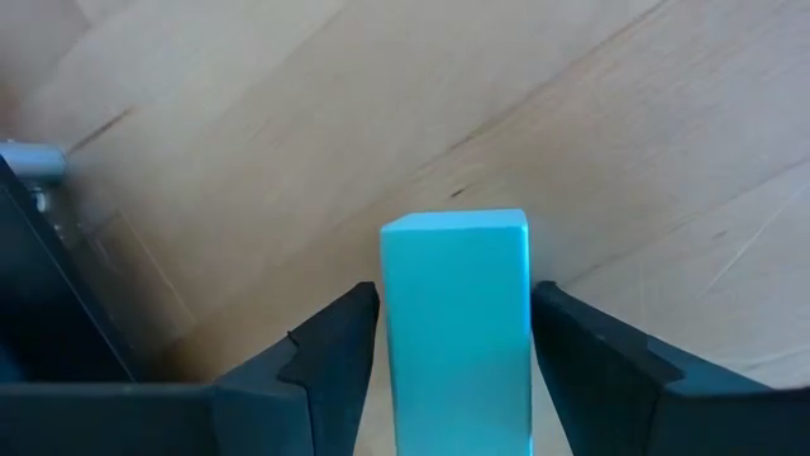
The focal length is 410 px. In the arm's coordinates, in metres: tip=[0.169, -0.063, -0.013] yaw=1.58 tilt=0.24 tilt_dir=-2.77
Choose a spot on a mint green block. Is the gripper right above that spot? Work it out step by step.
Mint green block: at (457, 322)
Going straight down, the gripper lands at: (446, 304)
Gap right in the image ≈ 0.002 m
Gap up in the image ≈ 0.003 m
Image right, in the arm's axes = (cos(yaw), sin(yaw)) = (cos(1.58), sin(1.58)) = (-0.009, 1.000)
Image up, in the arm's axes = (-sin(yaw), cos(yaw)) = (-1.000, -0.009)
Move = gap right × image right + gap up × image up = 0.002 × (-0.009, 1.000) + 0.003 × (-1.000, -0.009) = (-0.003, 0.002) m
Goal = tip + move = (0.169, -0.063) + (-0.003, 0.002) = (0.166, -0.061) m
Length of the move = √((-0.003)² + 0.002²) = 0.004 m
Lined up (within 0.02 m)? 0.004 < 0.02, so yes
